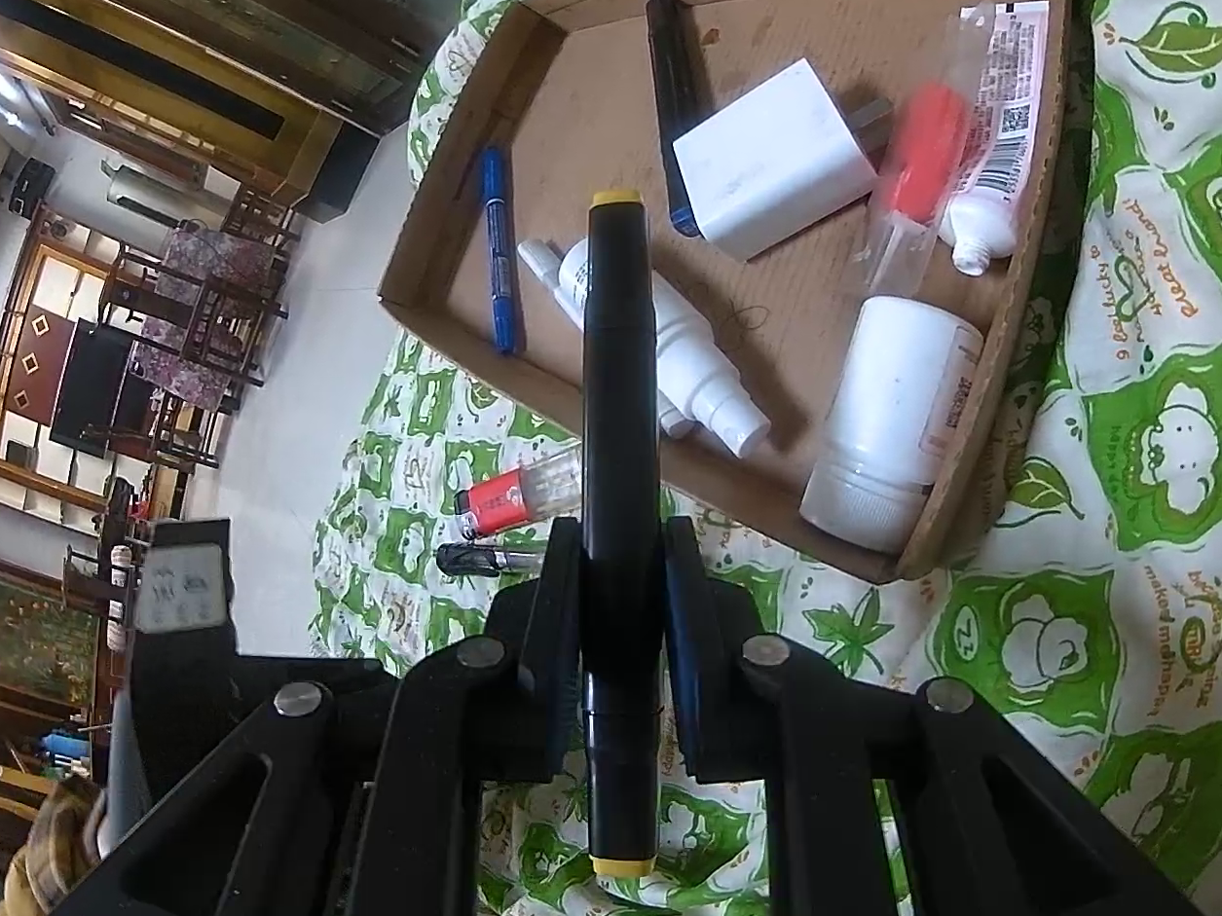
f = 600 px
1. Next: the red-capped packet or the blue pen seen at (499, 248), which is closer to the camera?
The red-capped packet
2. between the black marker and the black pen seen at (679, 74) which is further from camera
The black pen
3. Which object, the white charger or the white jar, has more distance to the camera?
The white charger
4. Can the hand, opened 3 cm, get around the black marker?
Yes
